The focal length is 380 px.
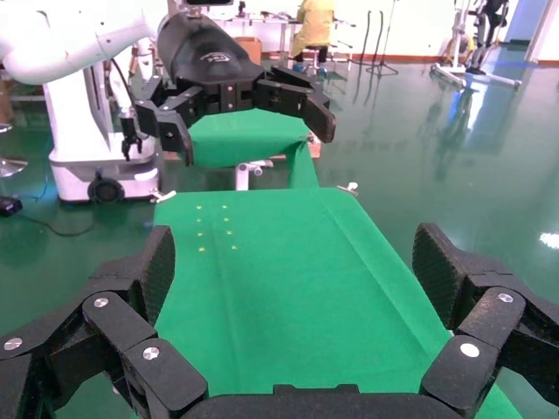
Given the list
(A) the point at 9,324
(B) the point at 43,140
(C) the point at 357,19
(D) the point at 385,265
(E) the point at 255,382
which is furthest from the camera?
(C) the point at 357,19

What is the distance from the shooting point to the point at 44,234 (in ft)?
6.422

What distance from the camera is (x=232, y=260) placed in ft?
2.894

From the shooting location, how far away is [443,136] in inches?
128.48

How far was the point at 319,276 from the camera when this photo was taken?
2.804 ft

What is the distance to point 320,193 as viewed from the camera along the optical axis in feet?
3.893

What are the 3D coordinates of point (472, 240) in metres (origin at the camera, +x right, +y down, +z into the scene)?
(1.040, 0.168, 2.065)

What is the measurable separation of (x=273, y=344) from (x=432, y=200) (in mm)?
2006

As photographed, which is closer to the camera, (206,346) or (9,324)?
(206,346)

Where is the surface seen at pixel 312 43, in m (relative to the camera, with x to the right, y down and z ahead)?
(0.405, -2.077, 4.776)

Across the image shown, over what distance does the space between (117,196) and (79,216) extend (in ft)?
0.762

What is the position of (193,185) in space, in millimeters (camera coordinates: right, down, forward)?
(-553, -153, 2434)

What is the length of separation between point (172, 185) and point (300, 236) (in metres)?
1.647

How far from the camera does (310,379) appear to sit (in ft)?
2.068

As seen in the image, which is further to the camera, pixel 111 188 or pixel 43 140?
pixel 43 140

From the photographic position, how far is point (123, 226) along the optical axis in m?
2.034

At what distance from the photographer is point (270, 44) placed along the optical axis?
4949mm

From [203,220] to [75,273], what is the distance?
1.049 m

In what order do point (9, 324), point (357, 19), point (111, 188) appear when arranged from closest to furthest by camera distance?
point (9, 324) < point (111, 188) < point (357, 19)

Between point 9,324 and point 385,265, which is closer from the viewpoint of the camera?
point 385,265

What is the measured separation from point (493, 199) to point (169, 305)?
90.99 inches

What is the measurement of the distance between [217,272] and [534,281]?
166.5cm

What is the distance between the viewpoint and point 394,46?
5427mm
